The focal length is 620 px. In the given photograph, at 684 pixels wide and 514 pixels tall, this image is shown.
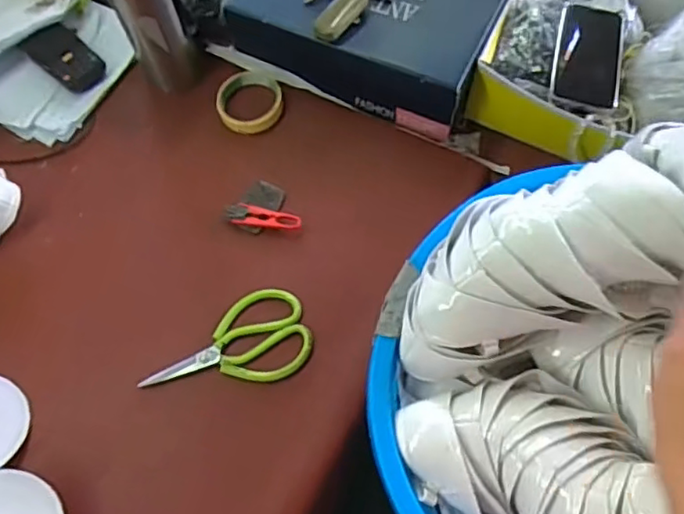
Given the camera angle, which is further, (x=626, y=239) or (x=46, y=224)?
(x=46, y=224)

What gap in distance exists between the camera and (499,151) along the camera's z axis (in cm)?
79.7

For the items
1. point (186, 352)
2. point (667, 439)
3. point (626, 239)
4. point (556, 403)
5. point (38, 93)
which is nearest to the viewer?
point (667, 439)

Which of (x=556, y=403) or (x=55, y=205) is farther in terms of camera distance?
(x=55, y=205)

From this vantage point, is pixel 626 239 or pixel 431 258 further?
pixel 431 258

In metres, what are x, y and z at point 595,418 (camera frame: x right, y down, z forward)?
(0.225, 0.143, 0.555)

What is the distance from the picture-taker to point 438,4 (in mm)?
751

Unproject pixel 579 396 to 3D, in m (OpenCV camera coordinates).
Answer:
(0.218, 0.128, 0.574)

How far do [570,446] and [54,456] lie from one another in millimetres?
515

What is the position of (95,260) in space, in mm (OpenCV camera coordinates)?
(-295, 4, 744)

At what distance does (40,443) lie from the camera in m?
0.662

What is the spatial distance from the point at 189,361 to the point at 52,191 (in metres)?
0.283

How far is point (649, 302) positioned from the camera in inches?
22.05

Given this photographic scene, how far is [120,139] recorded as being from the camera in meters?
0.796

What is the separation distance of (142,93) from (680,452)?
72.1 centimetres

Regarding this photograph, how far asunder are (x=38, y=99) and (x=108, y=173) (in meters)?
0.123

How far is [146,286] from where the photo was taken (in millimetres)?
730

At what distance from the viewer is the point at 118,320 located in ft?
2.346

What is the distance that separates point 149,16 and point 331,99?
238mm

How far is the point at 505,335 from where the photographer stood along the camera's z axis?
0.552 meters

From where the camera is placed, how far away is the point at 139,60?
78.9 centimetres

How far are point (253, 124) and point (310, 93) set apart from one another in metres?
0.087

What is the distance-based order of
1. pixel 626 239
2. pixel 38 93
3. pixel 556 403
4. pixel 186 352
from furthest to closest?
pixel 38 93, pixel 186 352, pixel 556 403, pixel 626 239
